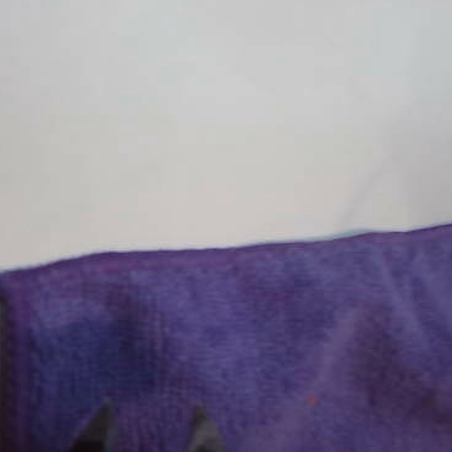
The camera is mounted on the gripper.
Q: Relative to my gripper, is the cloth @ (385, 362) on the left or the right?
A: right
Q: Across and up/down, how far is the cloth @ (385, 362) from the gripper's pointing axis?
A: 2.7 inches right, 2.3 inches down
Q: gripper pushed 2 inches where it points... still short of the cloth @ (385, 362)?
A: yes
